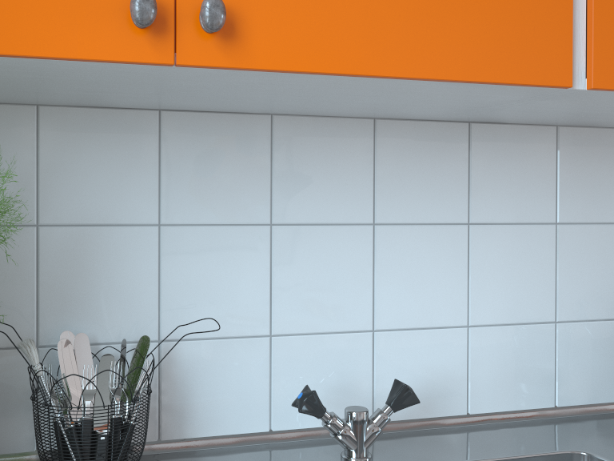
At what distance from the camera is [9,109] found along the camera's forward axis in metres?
1.05

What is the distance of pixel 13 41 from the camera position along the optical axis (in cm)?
72

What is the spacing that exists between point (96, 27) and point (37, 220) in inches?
16.8

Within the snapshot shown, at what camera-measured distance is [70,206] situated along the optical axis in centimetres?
108

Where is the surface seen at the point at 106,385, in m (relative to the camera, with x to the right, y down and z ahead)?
(-0.30, 0.23, 1.05)

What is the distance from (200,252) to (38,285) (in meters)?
0.26

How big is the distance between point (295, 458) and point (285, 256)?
0.32m

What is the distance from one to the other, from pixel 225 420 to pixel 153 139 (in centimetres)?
47

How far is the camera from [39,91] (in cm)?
94

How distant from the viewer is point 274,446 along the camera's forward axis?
3.85 feet

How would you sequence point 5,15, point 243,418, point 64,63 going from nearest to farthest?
point 5,15
point 64,63
point 243,418

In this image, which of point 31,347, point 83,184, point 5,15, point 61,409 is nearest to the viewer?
point 5,15

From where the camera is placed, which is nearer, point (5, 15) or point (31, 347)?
point (5, 15)

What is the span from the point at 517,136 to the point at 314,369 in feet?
1.87

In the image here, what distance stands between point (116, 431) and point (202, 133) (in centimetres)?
48

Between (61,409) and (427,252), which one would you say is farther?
(427,252)

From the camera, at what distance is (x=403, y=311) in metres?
1.27

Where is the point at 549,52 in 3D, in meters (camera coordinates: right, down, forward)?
(0.31, -0.23, 0.93)

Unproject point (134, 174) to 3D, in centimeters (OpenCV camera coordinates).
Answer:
(-27, -9, 111)

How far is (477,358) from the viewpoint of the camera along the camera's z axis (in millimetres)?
1320

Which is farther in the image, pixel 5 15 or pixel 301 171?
pixel 301 171

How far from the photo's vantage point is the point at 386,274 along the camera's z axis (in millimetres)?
1257

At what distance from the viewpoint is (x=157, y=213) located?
1.12 meters
